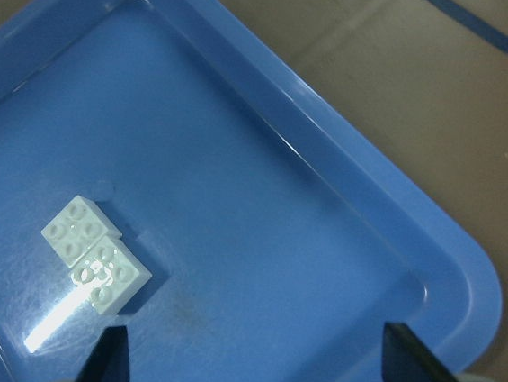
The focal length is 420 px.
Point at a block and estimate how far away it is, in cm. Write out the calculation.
Pixel: (75, 230)
Opposite edges: (57, 252), (102, 212)
Size in the image = sqrt((102 - 57)^2 + (252 - 212)^2) = 60 px
Physical size ≈ 3.4 cm
Distance = focal length * physical size / size in the image = 420 * 3.4 / 60 = 23.8 cm
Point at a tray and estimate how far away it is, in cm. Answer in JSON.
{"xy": [125, 95], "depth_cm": 28.8}
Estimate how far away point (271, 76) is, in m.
0.234
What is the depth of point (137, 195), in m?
0.264
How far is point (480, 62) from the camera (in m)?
0.244
